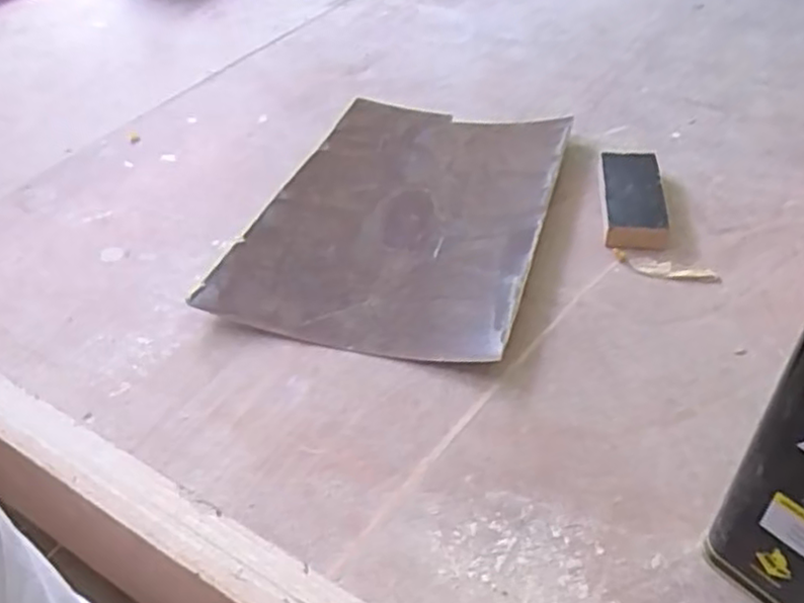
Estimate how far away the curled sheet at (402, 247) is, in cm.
65.7
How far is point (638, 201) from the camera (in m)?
0.634
